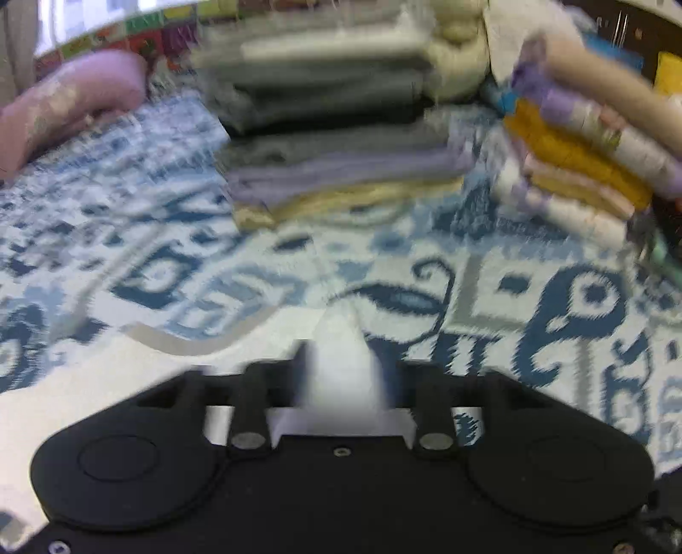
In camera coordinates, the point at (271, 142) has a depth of 278 millimetres.
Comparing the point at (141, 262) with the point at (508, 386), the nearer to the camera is the point at (508, 386).
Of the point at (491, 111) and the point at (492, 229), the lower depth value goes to the point at (492, 229).
